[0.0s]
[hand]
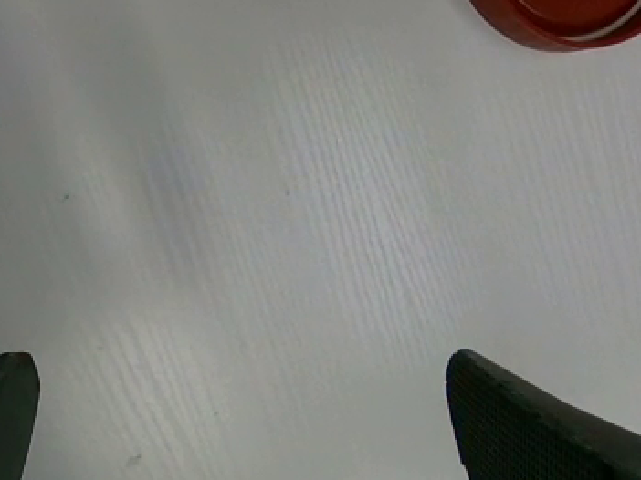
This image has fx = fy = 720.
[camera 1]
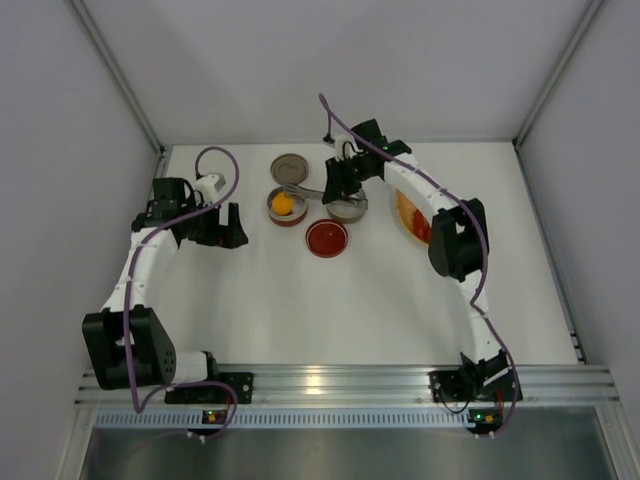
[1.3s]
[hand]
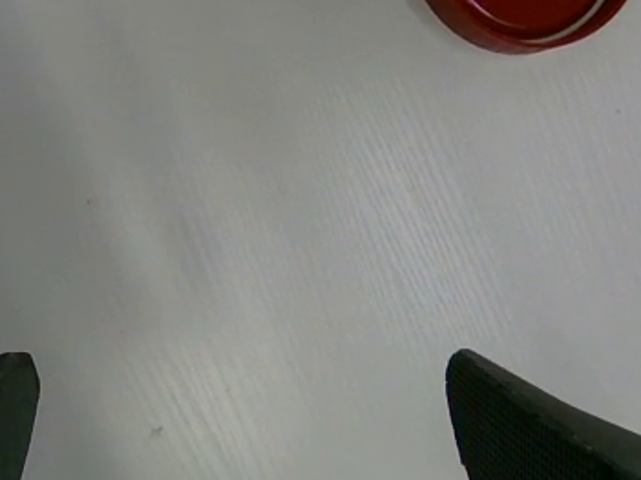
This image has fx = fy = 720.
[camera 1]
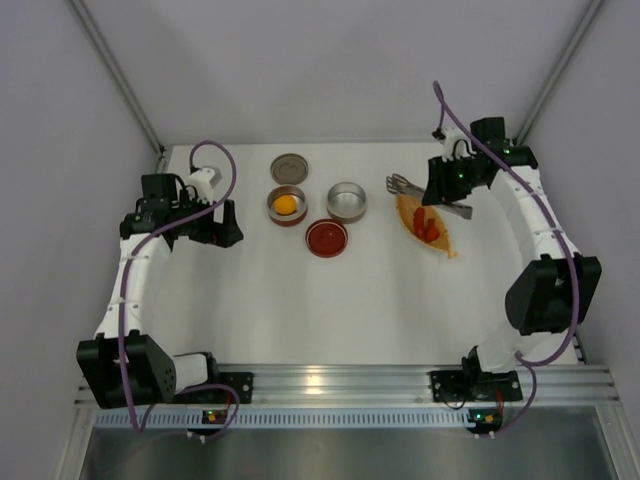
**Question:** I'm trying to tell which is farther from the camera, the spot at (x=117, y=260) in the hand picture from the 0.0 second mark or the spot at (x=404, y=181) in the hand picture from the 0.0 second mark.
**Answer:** spot at (x=404, y=181) in the hand picture from the 0.0 second mark

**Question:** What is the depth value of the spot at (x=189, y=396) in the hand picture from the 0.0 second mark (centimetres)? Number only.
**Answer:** 27.9

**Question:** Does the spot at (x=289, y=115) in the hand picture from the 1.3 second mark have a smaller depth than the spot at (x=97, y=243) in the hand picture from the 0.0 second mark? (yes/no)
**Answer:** no

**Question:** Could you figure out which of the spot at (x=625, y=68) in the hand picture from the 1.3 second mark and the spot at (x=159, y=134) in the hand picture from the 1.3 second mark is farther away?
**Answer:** spot at (x=625, y=68) in the hand picture from the 1.3 second mark

